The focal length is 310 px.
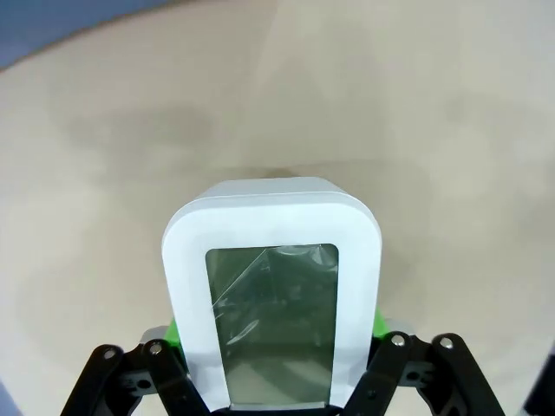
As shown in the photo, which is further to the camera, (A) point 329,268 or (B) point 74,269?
(B) point 74,269

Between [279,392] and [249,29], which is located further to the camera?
[249,29]

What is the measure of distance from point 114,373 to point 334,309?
2.96 inches

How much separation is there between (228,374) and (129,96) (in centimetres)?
15.2

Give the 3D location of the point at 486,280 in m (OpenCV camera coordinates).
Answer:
(0.153, 0.049, 0.190)

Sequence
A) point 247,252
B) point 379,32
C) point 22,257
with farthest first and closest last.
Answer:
point 22,257 > point 379,32 > point 247,252

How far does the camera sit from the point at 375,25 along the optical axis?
148mm

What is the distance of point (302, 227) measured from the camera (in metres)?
0.090

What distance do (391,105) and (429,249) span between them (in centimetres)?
9.2

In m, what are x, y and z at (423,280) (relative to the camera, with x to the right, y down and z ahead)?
(0.097, 0.045, 0.189)

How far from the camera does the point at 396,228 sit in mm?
180

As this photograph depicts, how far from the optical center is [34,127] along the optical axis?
0.161 m

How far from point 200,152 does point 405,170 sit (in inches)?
4.58

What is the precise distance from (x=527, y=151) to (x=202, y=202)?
212 millimetres

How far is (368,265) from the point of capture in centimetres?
9.3

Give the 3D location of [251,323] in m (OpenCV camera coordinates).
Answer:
(-0.008, 0.036, 0.098)

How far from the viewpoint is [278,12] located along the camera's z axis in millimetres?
147

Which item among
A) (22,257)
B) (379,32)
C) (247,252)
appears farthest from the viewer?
(22,257)

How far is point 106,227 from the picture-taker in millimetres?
179

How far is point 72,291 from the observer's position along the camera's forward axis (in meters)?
0.192

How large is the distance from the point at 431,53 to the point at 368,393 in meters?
0.174

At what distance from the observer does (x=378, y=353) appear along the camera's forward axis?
0.091 m

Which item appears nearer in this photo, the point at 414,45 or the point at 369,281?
the point at 369,281
